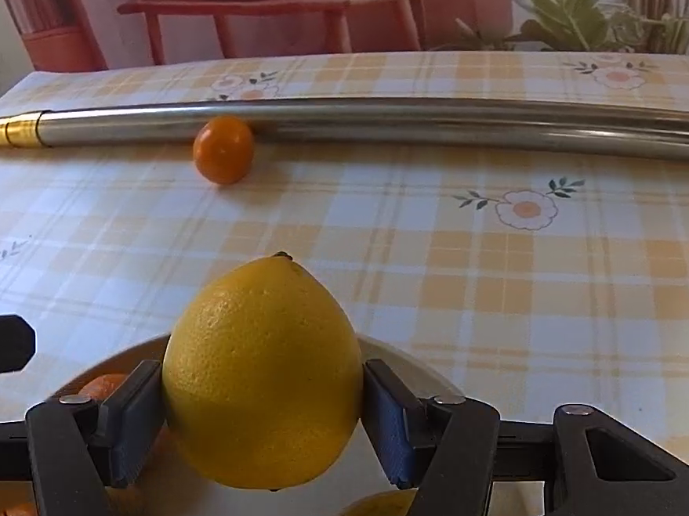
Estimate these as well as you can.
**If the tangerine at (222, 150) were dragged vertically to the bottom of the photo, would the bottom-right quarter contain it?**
no

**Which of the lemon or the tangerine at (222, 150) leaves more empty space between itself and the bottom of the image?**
the tangerine

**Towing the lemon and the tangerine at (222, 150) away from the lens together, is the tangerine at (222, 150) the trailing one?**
no

